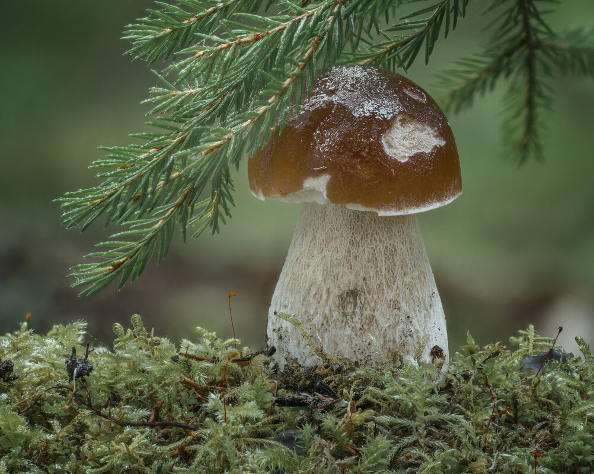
depth at the brown mushroom cap @ [361, 148]: 209 mm
camera-to-mushroom @ [359, 215] distance: 242 mm
depth at the white mushroom stem @ [356, 287]: 236 mm
viewer distance to pixel [240, 123]: 190 mm
distance from pixel [307, 320] to the mushroom @ [359, 215]: 48 mm
Euclidean distance the white mushroom stem @ [356, 287] to the brown mushroom cap @ [361, 148]: 58 mm
pixel [332, 365] range from camera: 226 mm
